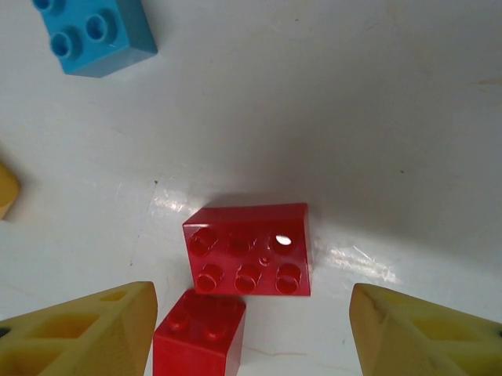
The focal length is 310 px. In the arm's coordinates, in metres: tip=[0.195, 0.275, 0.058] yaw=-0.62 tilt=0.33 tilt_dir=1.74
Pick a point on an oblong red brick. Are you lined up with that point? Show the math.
Oblong red brick: at (249, 249)
Going straight down, the gripper lands at: (268, 263)
Error right in the picture ≈ -0.007 m
Error up in the picture ≈ 0.005 m
Picture right, in the arm's axes = (cos(yaw), sin(yaw)) = (cos(-0.62), sin(-0.62)) = (0.814, -0.581)
Picture up, in the arm's axes = (-sin(yaw), cos(yaw)) = (0.581, 0.814)
Move = error right · picture right + error up · picture up = -0.007 · (0.814, -0.581) + 0.005 · (0.581, 0.814) = (-0.003, 0.008) m
Target = tip + move = (0.195, 0.275) + (-0.003, 0.008) = (0.192, 0.283) m
Distance to move = √((-0.003)² + 0.008²) = 0.009 m
Lined up (within 0.02 m)? 0.009 < 0.02, so yes
